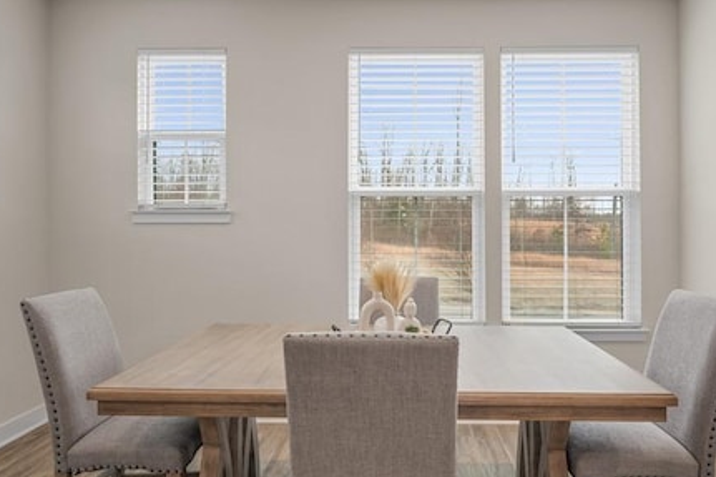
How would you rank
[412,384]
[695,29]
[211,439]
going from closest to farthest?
[412,384] < [211,439] < [695,29]

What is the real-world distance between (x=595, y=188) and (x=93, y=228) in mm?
3267

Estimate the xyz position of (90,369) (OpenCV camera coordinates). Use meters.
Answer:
(-0.99, 0.49, 2.20)

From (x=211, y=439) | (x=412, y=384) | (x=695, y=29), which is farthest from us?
(x=695, y=29)

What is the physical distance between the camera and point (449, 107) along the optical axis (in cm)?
380

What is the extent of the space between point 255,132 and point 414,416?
2.73 m

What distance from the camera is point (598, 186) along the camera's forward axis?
3.76 meters

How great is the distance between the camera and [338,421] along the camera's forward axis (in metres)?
1.49

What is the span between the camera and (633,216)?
3747 millimetres

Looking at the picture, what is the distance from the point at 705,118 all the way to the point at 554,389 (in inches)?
99.4

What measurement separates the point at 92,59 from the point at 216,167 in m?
1.07

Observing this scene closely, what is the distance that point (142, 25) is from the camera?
387cm

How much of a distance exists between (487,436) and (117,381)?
2.33 meters

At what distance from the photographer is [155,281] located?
3851mm

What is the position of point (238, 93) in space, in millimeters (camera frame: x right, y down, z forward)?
(-767, -931, 3825)

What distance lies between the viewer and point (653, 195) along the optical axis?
370 cm

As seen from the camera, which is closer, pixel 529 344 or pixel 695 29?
pixel 529 344

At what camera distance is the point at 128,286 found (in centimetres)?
386

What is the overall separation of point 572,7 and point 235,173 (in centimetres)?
240

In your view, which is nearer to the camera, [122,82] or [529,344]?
[529,344]

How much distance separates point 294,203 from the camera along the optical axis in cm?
380

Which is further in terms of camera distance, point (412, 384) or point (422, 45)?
point (422, 45)

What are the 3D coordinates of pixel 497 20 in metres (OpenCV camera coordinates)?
(0.90, -1.39, 3.74)
